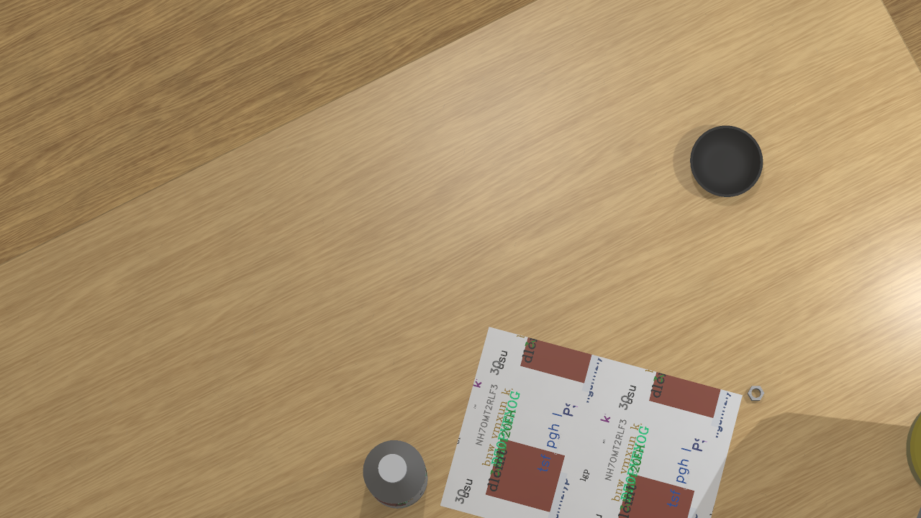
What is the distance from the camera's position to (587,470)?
2.760 m

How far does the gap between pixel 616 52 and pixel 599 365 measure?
0.364m

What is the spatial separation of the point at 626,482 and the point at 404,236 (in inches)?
14.81

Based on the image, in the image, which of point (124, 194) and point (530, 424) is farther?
point (124, 194)

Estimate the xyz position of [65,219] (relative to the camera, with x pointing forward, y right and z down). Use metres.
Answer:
(3.577, -0.577, -0.057)

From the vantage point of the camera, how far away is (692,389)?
9.096 ft

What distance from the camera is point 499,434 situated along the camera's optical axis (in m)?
2.766

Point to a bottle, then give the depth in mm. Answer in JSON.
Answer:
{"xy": [395, 474], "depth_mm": 2584}

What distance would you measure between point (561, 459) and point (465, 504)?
0.120 meters

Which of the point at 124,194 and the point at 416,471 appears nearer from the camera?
the point at 416,471

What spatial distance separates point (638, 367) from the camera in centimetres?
277.7

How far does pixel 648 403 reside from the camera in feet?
9.089

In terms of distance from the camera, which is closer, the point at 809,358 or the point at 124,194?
the point at 809,358

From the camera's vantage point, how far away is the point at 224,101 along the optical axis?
3.602 metres

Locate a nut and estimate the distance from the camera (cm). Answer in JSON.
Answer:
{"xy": [755, 388], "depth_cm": 276.4}

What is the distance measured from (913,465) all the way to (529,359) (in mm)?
445

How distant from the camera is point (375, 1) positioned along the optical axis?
11.888 feet

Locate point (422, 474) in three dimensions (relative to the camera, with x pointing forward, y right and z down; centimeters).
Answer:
(263.3, -4.1, 23.2)

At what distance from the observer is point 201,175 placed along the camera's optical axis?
281.4 centimetres
